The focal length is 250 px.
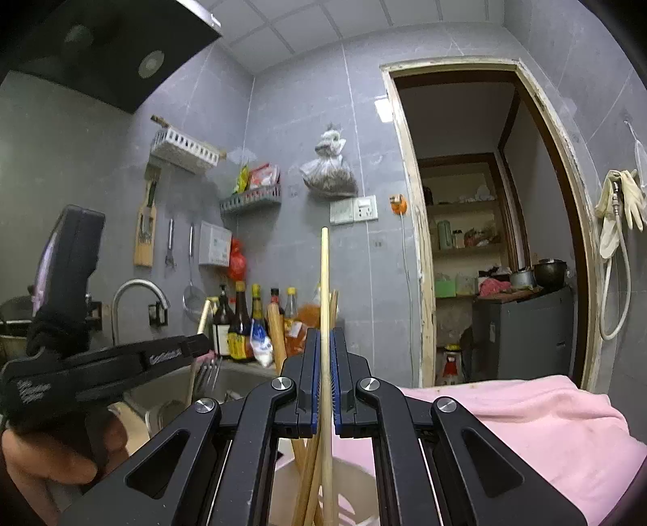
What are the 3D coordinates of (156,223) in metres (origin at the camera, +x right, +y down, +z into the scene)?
(-0.554, -0.154, 0.693)

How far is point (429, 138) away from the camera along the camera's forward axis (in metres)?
1.741

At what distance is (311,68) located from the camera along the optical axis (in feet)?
3.324

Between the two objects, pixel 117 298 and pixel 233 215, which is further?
pixel 233 215

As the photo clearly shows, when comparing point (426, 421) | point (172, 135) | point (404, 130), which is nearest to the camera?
point (426, 421)

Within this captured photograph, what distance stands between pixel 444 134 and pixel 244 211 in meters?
1.735

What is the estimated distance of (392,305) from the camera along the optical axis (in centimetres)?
78.3

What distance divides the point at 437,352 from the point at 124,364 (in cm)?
200.5

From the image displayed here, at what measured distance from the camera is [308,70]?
3.346ft

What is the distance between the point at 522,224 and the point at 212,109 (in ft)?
7.089

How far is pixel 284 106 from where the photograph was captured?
1.047m

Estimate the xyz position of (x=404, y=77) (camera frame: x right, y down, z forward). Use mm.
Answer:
(396, -919, 872)

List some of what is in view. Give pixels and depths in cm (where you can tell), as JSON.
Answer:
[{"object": "pink cloth", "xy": [526, 417]}, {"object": "white cup", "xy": [356, 474], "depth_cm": 9.5}]

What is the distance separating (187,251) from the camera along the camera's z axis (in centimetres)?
81.3

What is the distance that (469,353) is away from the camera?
139.7 centimetres

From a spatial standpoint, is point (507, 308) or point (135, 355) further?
point (507, 308)

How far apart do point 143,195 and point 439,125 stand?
199.9cm

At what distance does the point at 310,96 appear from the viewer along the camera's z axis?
0.992 m
